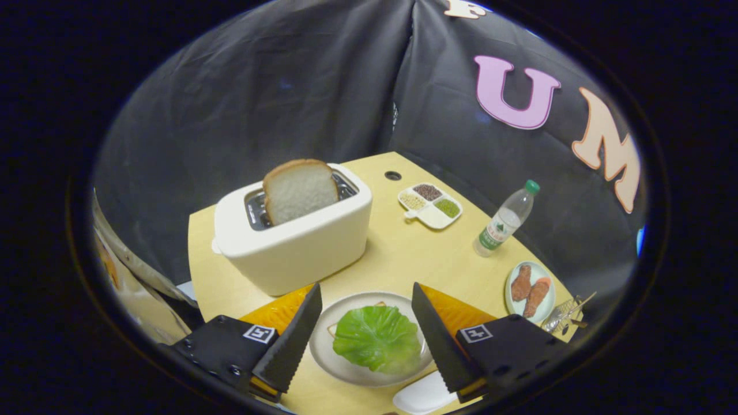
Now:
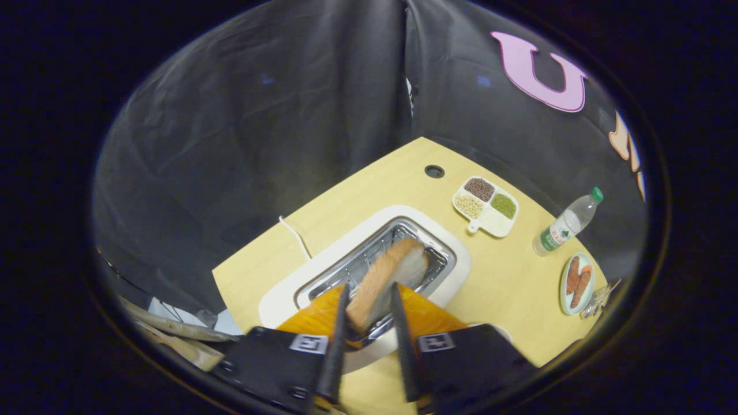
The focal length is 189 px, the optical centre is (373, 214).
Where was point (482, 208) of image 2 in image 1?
[424, 205]
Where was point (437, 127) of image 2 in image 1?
[409, 144]
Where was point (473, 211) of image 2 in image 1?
[414, 205]
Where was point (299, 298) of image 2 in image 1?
[250, 202]
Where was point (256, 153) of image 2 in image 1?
[257, 139]
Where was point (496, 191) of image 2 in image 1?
[443, 196]
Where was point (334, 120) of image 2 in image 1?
[326, 126]
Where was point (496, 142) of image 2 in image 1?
[457, 160]
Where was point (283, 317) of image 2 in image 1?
[234, 209]
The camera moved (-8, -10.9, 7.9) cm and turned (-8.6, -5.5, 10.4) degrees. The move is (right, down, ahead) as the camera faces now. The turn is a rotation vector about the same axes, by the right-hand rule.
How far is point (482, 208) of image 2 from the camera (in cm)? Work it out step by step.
Match in image 1: (424, 205)
Lens distortion: too large to triangulate
Depth by eye ≈ 36.6 cm
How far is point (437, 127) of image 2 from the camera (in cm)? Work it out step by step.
Match in image 1: (409, 144)
Lens distortion: too large to triangulate
Depth by eye ≈ 57.2 cm
